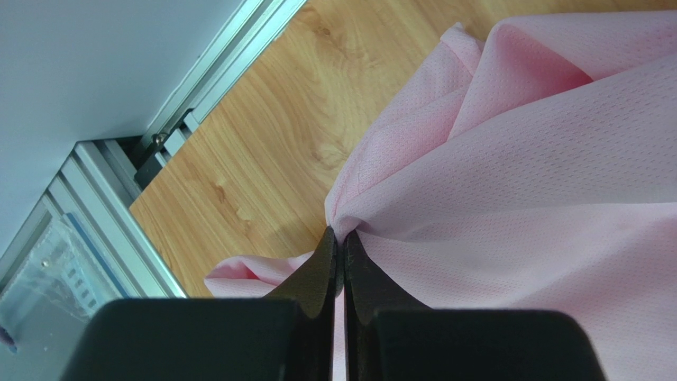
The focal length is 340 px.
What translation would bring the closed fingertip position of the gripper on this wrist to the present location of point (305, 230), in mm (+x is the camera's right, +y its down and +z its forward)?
(-22, 3, 59)

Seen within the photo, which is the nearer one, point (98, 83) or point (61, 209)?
point (98, 83)

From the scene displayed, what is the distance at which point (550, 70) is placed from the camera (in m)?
0.131

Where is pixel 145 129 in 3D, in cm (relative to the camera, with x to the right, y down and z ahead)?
(-17.2, -5.6, 29.7)

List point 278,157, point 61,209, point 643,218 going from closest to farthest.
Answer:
point 643,218, point 278,157, point 61,209

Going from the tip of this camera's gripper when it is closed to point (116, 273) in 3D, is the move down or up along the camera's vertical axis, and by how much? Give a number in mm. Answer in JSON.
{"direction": "down", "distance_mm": 49}

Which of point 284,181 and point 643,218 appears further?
point 284,181

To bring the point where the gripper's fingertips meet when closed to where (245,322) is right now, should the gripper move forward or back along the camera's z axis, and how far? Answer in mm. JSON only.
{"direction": "back", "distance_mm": 117}

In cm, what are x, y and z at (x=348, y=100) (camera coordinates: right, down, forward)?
(0.3, -4.8, 17.7)

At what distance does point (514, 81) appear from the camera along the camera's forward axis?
5.14 inches

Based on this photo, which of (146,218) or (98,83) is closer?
(98,83)

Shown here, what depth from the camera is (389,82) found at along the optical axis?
167 mm

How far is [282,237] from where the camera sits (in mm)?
216

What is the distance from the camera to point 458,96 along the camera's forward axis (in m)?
0.138

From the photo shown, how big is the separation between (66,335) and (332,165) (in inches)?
13.89

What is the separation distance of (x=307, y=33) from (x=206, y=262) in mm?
170

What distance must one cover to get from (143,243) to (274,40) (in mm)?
189

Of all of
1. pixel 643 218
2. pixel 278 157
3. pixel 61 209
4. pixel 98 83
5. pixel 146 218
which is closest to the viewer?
pixel 643 218

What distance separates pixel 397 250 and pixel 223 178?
125 mm

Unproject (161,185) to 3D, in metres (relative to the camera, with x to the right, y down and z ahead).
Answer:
(-0.131, -0.006, 0.246)

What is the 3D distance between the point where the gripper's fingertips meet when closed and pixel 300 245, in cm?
6.9

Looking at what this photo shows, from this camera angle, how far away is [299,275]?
0.308ft

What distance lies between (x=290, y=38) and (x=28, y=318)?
42.6cm

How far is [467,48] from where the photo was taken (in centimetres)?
14.1

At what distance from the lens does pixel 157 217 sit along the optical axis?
0.255 meters

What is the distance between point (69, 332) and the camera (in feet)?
1.119

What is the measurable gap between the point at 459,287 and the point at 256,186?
0.130 metres
